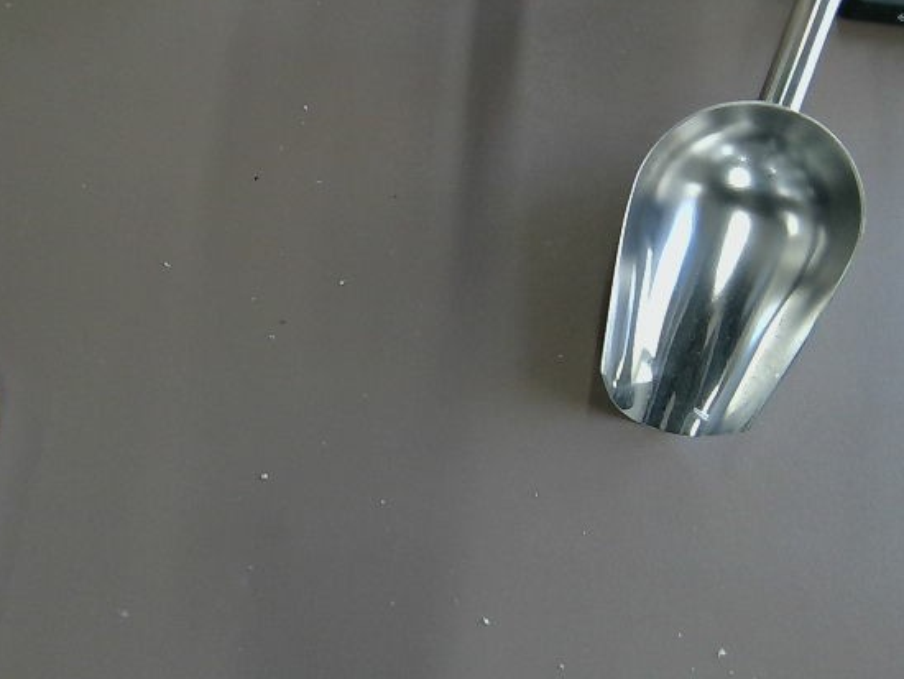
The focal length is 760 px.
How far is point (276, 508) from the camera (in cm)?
34.5
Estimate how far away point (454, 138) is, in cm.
37.7
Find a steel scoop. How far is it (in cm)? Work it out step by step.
Position in the image: (732, 288)
Opposite edges: (670, 130), (863, 226)
Size in the image = √((863 - 670)² + (226 - 130)²) = 216 px
Real size ≈ 9.0 cm
Depth = focal length × real size / size in the image = 760 × 9.0 / 216 = 31.7 cm
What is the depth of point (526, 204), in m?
0.370
